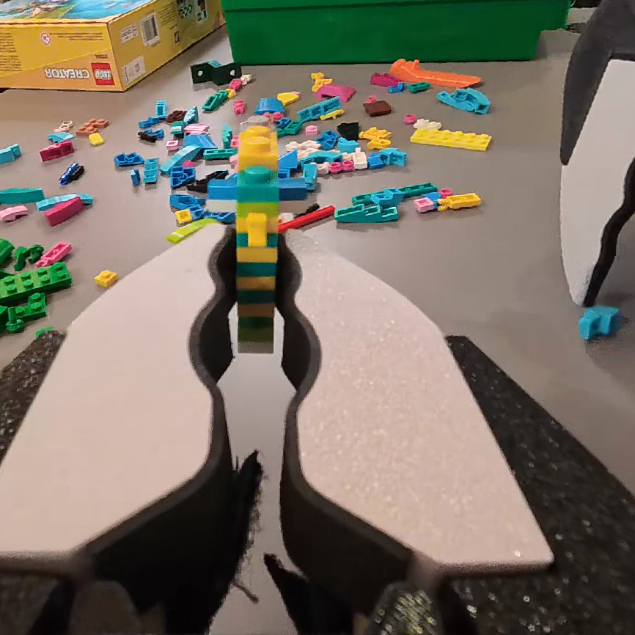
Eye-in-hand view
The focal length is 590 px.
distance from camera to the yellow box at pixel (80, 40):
484 millimetres
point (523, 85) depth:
465 millimetres
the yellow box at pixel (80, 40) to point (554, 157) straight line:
396 millimetres
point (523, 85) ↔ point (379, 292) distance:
425 millimetres
